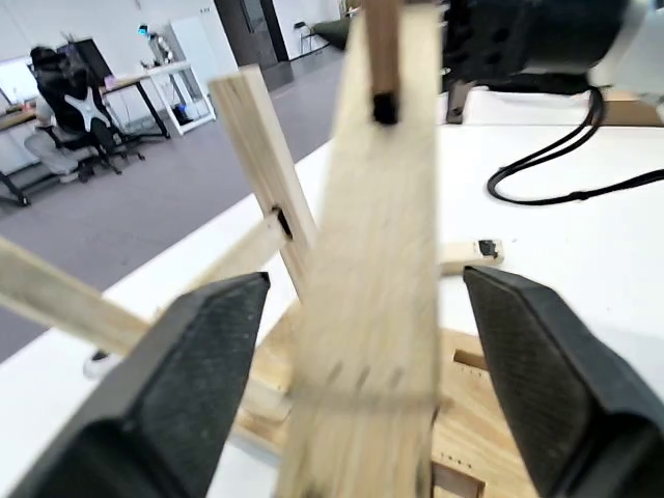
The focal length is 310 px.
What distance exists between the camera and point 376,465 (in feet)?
0.251

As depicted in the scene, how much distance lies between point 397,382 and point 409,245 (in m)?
0.042

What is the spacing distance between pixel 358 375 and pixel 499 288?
43 mm

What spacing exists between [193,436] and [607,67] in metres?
0.260

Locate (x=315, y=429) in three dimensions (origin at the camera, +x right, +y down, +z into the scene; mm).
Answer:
(-7, 42, 81)

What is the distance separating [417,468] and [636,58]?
0.236 meters

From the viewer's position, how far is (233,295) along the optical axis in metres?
0.081

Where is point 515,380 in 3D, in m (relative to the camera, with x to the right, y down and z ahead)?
(0.039, 0.026, 0.071)

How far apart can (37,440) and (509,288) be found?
1.460 ft

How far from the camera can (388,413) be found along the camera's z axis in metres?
0.076

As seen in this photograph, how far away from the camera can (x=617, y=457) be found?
0.168 feet

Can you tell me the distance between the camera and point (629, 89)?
0.604 ft

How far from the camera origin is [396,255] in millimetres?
99

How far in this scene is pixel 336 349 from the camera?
0.089 meters

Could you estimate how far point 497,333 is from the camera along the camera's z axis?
0.080 m

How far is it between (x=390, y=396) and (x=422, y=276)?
36 mm

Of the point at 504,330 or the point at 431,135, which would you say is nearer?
the point at 504,330

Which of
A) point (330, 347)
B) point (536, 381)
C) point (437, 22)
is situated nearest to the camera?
point (536, 381)

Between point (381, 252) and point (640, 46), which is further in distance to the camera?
point (640, 46)

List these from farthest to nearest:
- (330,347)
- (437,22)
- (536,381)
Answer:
(437,22) → (330,347) → (536,381)

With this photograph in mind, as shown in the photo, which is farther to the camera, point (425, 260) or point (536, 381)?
point (425, 260)

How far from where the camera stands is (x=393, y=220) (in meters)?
0.103

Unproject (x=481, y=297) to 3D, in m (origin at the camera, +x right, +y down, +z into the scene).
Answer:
(0.039, 0.009, 0.089)
